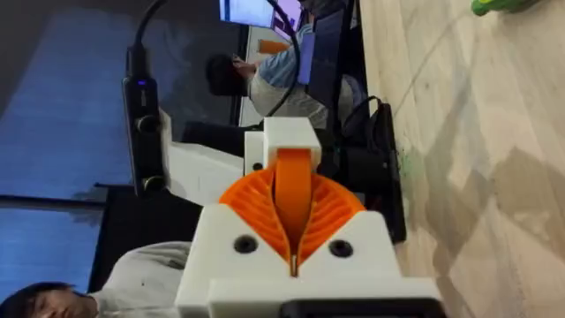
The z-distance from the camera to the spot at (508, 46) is 26 centimetres.
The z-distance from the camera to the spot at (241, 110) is 221 centimetres.
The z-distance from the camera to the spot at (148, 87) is 28 centimetres.
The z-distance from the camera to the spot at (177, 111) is 215 centimetres.
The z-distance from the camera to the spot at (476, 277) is 27 centimetres.
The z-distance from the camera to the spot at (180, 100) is 217 centimetres.
